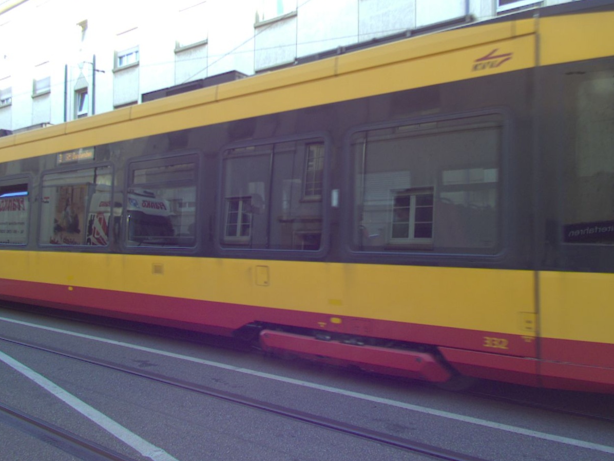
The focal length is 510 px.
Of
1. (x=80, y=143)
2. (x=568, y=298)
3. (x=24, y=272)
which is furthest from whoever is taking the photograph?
(x=24, y=272)

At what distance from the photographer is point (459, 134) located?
6.64m

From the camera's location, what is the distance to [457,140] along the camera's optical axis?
22.2 feet

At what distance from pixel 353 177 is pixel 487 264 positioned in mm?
3631

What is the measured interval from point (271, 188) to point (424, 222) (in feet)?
5.89

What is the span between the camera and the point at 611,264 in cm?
395

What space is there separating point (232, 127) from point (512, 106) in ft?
9.94

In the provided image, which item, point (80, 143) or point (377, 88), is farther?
point (80, 143)

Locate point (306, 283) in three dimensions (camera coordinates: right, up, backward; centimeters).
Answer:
(-2, -53, -531)

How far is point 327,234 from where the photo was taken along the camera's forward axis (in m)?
5.31

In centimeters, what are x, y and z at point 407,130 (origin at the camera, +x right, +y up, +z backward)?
(90, 88, -476)

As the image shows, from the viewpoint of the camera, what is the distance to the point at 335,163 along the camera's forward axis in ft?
25.8

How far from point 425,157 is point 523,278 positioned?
1287mm

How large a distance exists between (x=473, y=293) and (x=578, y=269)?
0.78 m

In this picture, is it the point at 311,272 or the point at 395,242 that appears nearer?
the point at 395,242

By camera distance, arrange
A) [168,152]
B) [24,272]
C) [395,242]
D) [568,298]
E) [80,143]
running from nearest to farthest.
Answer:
[568,298] < [395,242] < [168,152] < [80,143] < [24,272]

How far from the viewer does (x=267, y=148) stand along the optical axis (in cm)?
569

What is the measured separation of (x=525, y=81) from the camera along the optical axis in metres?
4.24

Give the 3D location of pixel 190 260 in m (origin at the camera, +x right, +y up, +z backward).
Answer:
(-1.45, -0.37, -6.21)

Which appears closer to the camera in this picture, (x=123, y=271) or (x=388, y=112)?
(x=388, y=112)

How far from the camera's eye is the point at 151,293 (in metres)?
6.57

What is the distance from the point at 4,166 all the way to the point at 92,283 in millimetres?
3533

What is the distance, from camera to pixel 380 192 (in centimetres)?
493
